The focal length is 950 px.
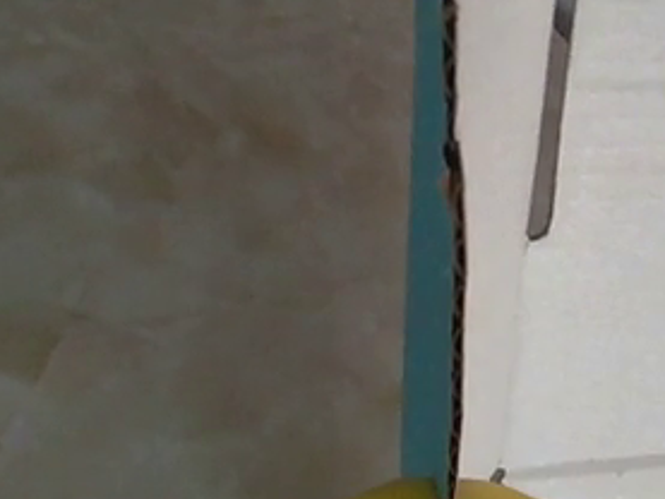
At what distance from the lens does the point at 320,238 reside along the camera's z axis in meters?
0.41

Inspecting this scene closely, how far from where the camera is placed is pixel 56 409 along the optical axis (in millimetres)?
300

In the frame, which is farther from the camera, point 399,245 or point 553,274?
point 399,245

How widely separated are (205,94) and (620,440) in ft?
0.99

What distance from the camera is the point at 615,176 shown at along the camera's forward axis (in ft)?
0.44

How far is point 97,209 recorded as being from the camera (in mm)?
354

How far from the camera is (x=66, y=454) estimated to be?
293mm

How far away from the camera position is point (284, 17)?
492 mm

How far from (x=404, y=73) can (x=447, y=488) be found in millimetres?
459

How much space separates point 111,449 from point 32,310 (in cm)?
5.2

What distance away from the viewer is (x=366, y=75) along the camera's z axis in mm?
503

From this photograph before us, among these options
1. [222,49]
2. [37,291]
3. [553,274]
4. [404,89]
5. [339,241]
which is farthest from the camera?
[404,89]

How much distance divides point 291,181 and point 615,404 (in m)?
0.28

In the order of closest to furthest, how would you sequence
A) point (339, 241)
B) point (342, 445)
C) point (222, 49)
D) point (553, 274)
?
point (553, 274) < point (342, 445) < point (339, 241) < point (222, 49)

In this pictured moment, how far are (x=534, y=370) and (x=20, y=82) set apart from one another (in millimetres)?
279

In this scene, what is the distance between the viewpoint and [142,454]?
306mm

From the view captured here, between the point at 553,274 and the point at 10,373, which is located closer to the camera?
the point at 553,274

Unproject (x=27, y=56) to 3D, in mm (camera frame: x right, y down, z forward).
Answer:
(-118, -76, 380)

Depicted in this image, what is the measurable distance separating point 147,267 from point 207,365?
43mm

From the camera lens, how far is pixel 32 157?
0.35m

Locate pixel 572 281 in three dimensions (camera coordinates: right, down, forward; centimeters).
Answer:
(3.7, 0.5, 14.2)

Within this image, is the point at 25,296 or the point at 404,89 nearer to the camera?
the point at 25,296

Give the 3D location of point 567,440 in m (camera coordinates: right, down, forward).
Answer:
(0.039, 0.032, 0.156)
